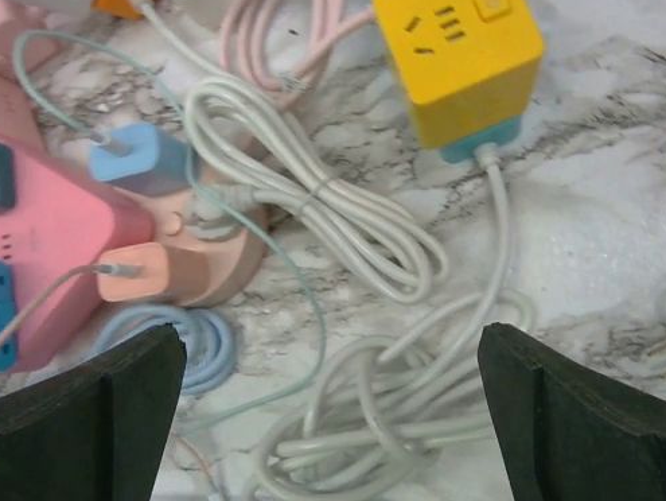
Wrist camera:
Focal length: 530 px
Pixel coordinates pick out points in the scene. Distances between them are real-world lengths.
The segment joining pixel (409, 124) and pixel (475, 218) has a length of 70 mm.
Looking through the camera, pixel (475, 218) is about 301 mm away.
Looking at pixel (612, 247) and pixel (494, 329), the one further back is pixel (612, 247).
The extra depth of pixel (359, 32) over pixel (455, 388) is 59 mm.
